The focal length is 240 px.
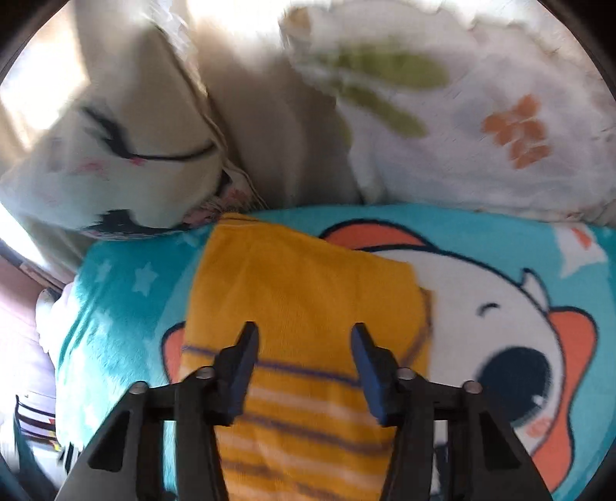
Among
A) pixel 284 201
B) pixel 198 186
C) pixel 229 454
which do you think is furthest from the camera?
pixel 284 201

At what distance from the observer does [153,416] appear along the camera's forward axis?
0.192ft

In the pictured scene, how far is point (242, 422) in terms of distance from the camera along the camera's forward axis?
0.436 ft

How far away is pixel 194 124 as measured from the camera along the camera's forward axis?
0.147m

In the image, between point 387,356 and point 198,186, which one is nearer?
point 387,356

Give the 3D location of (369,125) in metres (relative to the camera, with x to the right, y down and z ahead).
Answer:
(0.053, -0.114, 0.164)

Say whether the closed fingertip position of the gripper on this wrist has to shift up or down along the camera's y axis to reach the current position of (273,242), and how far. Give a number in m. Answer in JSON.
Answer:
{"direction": "up", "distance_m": 0.057}

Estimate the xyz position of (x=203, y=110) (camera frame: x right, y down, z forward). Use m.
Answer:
(-0.087, -0.133, 0.159)

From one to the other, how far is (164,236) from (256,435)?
0.986 feet

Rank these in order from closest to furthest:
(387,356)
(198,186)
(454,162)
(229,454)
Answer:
(387,356) → (229,454) → (454,162) → (198,186)

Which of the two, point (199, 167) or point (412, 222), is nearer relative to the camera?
point (199, 167)

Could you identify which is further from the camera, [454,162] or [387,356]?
[454,162]

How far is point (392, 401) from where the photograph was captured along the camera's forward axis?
6.6 cm

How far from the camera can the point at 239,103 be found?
18.9 centimetres

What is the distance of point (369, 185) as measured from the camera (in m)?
0.251

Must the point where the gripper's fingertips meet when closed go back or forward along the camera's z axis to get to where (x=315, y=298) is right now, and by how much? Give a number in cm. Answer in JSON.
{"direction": "forward", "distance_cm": 3.7}

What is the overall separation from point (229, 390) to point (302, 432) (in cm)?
8.3

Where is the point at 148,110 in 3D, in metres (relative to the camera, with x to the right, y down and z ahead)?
(-0.101, -0.101, 0.104)

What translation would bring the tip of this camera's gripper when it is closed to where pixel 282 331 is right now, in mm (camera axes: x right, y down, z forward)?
(-16, 8, 27)

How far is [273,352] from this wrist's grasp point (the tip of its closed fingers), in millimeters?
37

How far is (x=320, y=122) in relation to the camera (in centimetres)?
20.9

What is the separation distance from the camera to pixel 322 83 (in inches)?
5.36

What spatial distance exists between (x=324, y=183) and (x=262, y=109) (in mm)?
125

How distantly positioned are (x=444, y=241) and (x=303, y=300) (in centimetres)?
16.4

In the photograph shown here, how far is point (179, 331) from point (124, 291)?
0.492 ft

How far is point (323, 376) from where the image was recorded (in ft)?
0.439

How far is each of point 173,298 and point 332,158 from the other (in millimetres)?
252
